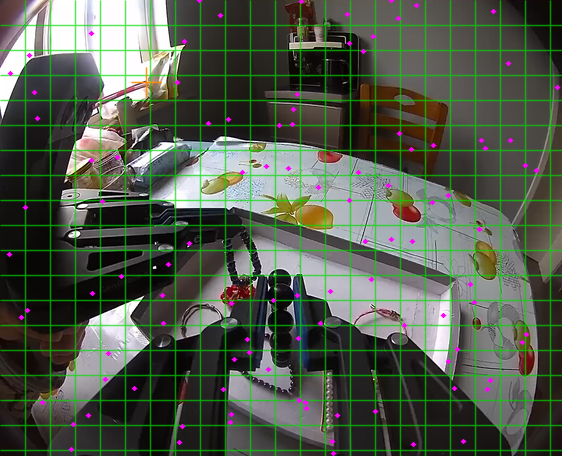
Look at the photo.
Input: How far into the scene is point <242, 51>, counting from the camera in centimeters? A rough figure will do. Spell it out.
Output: one hundred two centimetres
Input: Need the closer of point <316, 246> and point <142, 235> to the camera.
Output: point <142, 235>
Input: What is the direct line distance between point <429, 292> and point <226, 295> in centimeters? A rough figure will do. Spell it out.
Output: twenty-four centimetres
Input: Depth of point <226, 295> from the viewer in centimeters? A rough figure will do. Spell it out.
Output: twenty-two centimetres
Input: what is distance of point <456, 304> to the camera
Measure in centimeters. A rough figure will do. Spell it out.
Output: sixteen centimetres
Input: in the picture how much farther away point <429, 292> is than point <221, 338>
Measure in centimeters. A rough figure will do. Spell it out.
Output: thirteen centimetres
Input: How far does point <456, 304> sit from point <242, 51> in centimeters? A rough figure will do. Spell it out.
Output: one hundred fifty-five centimetres
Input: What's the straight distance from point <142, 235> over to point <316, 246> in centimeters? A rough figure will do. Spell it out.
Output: twenty centimetres
